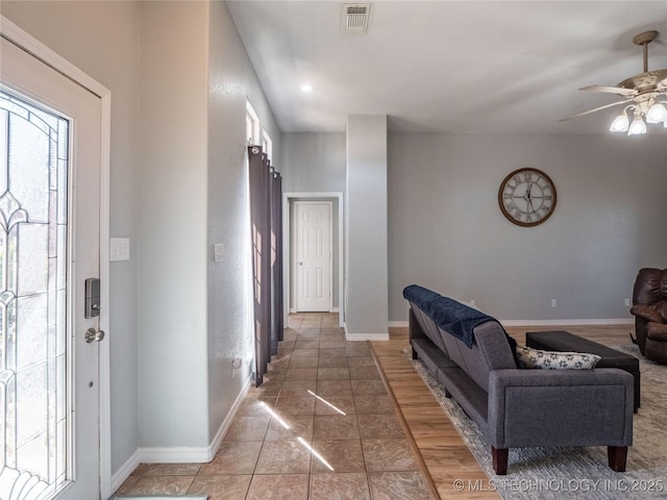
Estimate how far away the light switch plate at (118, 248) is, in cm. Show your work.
Opposite edges: (119, 237), (119, 261)
Physical size ≈ 12.9 cm
Size in pixels = 261 − 237 = 24 px
Focal length ≈ 320 px
Depth = focal length × physical size ÷ size in pixels = 320 × 12.9 ÷ 24 = 172.0 cm
